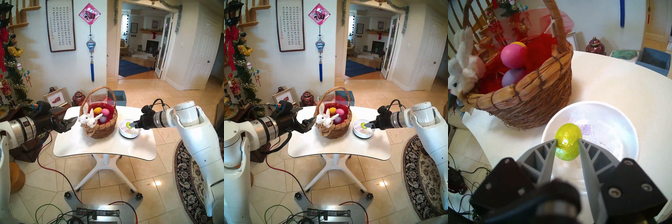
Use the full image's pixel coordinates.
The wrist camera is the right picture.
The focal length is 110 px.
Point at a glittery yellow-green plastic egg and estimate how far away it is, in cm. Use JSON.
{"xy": [568, 141], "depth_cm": 12.1}
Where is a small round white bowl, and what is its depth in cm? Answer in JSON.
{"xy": [626, 123], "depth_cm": 15.7}
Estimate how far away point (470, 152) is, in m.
1.19
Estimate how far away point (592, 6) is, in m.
0.98
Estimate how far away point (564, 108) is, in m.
0.19
